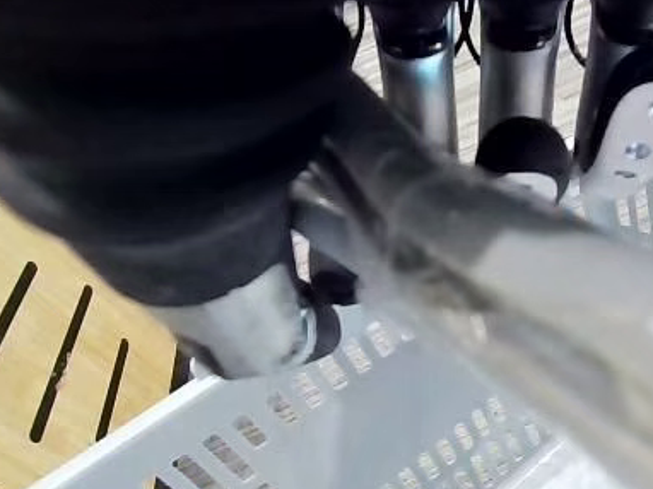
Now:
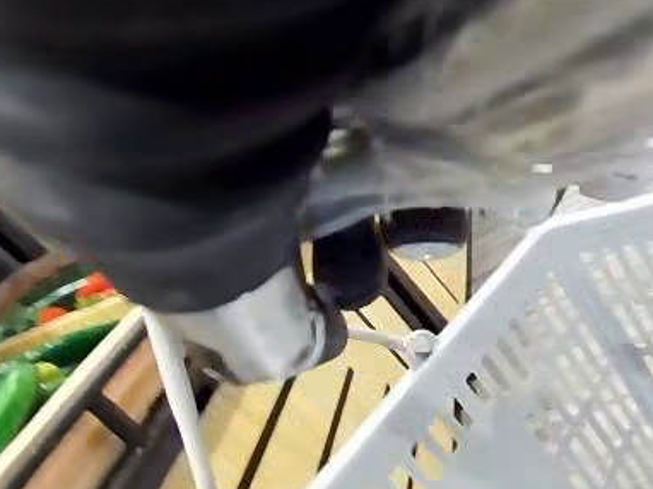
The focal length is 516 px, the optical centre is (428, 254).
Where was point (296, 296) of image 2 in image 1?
on the gripper
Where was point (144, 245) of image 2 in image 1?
on the gripper
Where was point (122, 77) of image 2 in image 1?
on the gripper
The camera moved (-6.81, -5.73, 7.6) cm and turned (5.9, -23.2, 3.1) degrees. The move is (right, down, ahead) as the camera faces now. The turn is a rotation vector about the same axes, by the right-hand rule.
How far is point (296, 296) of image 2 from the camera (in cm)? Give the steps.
Match in image 1: it moves with the camera, so can't triangulate
Estimated depth ≈ 10.1 cm
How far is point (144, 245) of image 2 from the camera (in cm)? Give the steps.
Match in image 1: it moves with the camera, so can't triangulate
Estimated depth ≈ 7.0 cm
